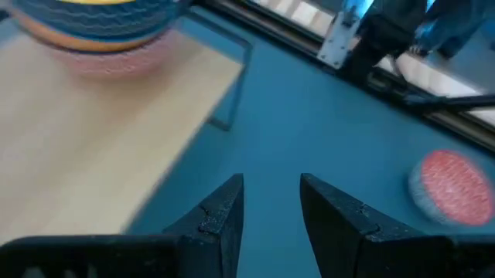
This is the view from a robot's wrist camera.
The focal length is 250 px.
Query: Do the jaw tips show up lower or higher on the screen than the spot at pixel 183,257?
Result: higher
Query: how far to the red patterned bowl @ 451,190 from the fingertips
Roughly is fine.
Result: 17 in
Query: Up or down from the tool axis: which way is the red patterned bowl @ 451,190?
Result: down
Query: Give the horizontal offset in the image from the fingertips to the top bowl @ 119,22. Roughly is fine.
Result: left by 4 in
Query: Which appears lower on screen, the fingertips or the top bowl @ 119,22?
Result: the fingertips
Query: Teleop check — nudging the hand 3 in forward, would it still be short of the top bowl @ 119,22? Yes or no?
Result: yes
